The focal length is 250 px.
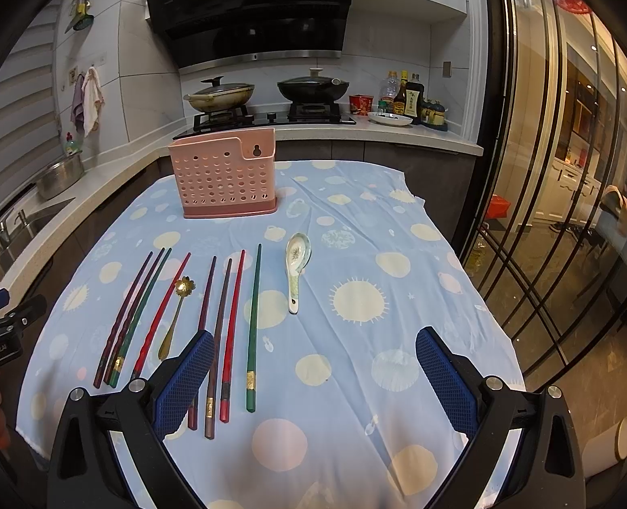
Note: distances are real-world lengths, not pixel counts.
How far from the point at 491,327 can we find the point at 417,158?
802mm

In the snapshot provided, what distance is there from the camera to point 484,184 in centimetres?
93.2

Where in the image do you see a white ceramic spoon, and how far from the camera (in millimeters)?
(296, 260), 327 millimeters

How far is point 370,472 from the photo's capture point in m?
0.139

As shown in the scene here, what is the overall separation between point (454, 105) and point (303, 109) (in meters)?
0.737

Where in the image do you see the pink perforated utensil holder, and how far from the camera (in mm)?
[225, 178], 391 mm

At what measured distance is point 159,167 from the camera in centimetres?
82.0

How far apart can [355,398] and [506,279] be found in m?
1.562

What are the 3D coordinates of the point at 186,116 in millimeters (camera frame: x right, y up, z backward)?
(-760, 833, -1197)

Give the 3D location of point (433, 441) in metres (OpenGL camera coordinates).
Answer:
(0.104, -0.161, -0.153)

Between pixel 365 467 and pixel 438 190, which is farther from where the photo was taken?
pixel 438 190

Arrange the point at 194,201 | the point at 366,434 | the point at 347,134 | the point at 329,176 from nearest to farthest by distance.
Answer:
the point at 366,434 → the point at 194,201 → the point at 329,176 → the point at 347,134

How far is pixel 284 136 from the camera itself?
2.629 feet

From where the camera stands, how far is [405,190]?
0.544 metres

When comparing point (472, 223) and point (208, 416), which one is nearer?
point (208, 416)

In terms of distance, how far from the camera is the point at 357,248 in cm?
36.3

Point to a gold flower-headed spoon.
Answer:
(183, 287)

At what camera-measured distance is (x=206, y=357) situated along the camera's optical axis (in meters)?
0.096

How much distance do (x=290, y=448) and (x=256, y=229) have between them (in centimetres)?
32.2

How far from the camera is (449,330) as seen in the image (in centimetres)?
24.9
